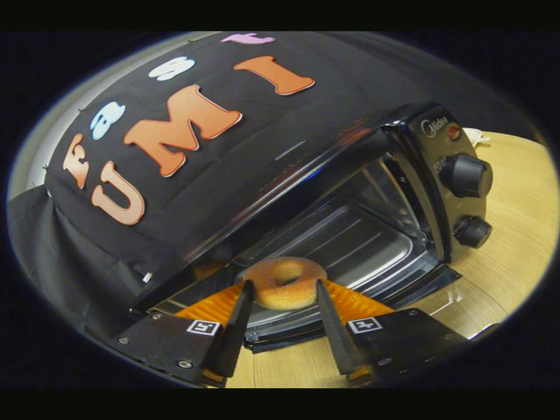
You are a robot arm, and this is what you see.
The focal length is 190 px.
The black toaster oven located at (413, 134) has a depth from the camera of 8cm.
The range from the camera to the point at (257, 227) is 11cm.
As for the point at (222, 277) and the point at (154, 130), the farther away is the point at (154, 130).
In this photo, of the point at (201, 270) and the point at (373, 155), the more distant one is the point at (201, 270).
The point at (251, 335) has a depth from the camera of 19cm.
The straight-line distance between the point at (373, 155) and the black toaster oven located at (413, 134) is 3cm.
In camera coordinates, the point at (261, 162) has a depth of 58cm.
